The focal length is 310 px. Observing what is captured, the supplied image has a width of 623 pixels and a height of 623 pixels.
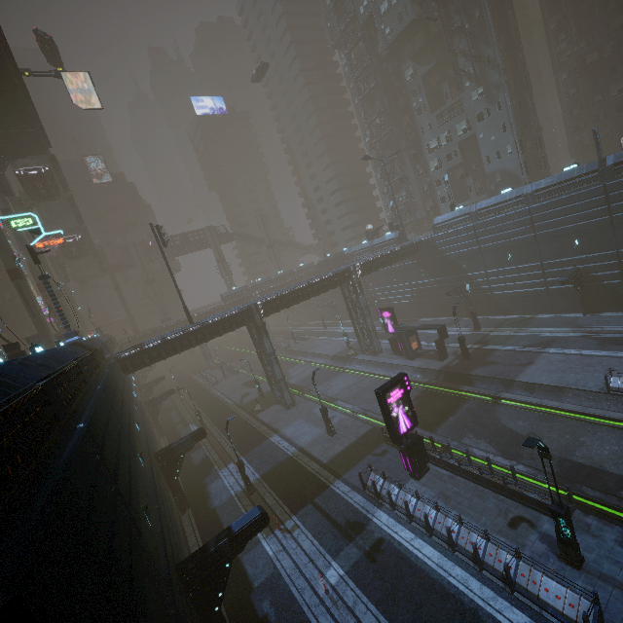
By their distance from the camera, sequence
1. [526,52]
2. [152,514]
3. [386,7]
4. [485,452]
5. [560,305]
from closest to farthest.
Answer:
[152,514] < [485,452] < [560,305] < [386,7] < [526,52]

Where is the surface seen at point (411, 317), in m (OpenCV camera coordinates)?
(16.40, 1.04, 51.19)

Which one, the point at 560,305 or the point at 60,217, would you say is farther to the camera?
the point at 60,217

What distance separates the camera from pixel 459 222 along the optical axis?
128 feet

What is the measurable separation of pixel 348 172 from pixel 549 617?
8061 centimetres

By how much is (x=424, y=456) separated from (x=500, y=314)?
91.0ft

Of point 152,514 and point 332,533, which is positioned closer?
point 152,514

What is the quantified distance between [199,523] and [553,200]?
41111 mm

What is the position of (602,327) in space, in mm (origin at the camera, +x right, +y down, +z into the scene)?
(25944, 1434, 27812)

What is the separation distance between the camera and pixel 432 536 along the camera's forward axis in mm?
14609

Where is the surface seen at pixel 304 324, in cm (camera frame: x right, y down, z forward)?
(-184, 331, 7856)

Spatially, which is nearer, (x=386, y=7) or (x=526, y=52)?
(x=386, y=7)

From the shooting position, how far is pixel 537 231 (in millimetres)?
32312

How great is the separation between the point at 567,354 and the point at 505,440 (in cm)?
1090

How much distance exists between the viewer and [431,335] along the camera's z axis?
40.5 meters

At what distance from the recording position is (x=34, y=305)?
93.8 feet

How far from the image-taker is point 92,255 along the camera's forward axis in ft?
193

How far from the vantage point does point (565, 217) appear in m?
30.1

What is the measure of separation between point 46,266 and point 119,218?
1472 inches

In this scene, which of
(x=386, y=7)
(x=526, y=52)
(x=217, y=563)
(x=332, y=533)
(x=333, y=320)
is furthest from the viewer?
(x=526, y=52)

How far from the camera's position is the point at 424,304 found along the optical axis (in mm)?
47688

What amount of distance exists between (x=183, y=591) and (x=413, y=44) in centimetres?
6785

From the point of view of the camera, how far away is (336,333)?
192 ft
